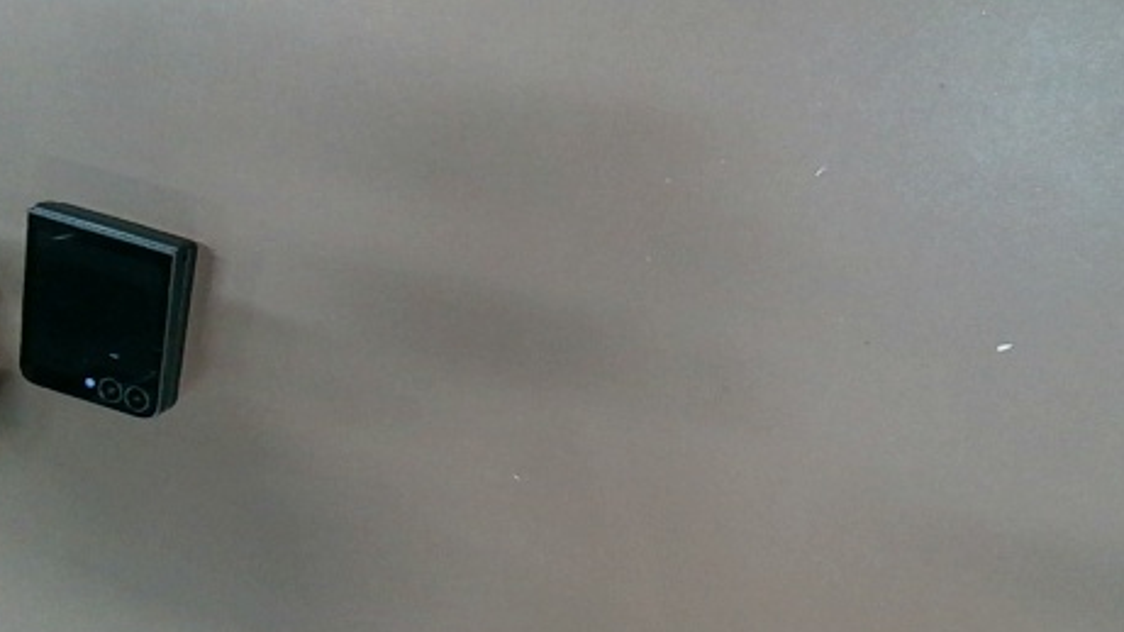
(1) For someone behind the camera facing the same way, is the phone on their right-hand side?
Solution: no
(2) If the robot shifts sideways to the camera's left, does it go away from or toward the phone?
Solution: toward
